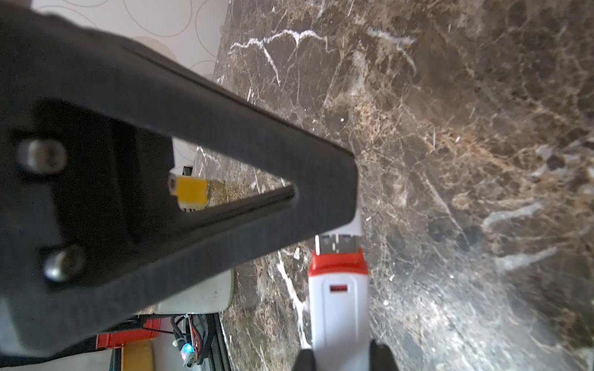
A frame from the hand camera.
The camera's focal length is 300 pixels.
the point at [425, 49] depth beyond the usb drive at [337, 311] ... 6.7cm
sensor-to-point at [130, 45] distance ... 8.5cm
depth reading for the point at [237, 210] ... 9.2cm
